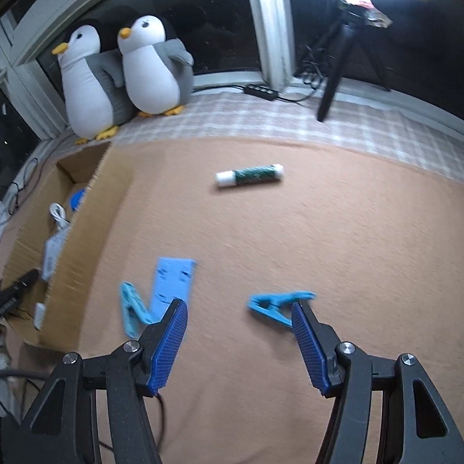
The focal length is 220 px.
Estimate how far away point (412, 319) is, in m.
0.148
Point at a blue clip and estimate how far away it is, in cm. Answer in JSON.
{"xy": [277, 306], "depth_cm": 17.1}
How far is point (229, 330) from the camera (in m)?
0.178
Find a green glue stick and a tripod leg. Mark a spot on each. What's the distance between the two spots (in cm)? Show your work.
Green glue stick: at (248, 174), depth ≈ 22.5 cm
Tripod leg: at (331, 80), depth ≈ 21.9 cm
Offset in the image plane ≈ 18.9 cm
Depth offset = 22.5 - 21.9 = 0.6 cm
Distance = sqrt(offset in the image plane^2 + depth offset^2) = sqrt(18.9^2 + 0.6^2) = 18.9 cm
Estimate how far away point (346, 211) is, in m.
0.204
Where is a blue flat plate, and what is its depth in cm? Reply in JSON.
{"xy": [172, 281], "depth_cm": 19.8}
